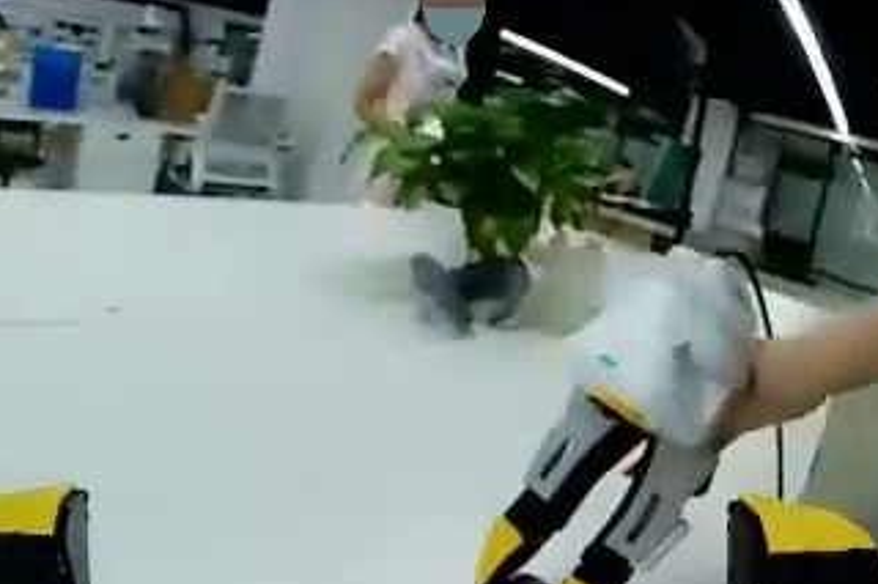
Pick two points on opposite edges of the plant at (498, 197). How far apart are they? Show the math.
Actual size ≈ 22.5 cm
Edges: (477, 105), (513, 257)
Apparent size = √((513 - 477)² + (257 - 105)²) = 156 px
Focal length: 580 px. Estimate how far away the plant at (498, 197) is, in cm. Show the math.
Depth = focal length × actual size / apparent size = 580 × 22.5 / 156 = 83.7 cm
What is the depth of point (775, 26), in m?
3.498
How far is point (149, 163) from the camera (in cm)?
246.7
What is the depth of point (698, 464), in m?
0.225
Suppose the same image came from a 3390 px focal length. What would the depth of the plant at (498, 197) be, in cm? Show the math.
Depth = focal length × actual size / apparent size = 3390 × 22.5 / 156 = 488.9 cm
